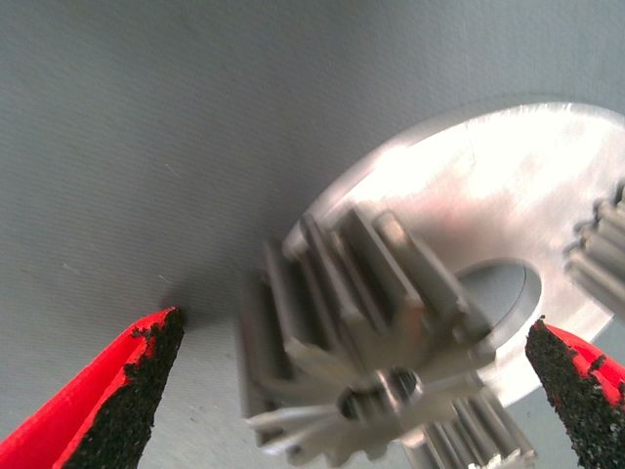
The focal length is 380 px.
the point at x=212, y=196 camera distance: 8.1 centimeters.
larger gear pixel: x=366, y=332
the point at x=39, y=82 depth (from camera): 6.2 centimeters.
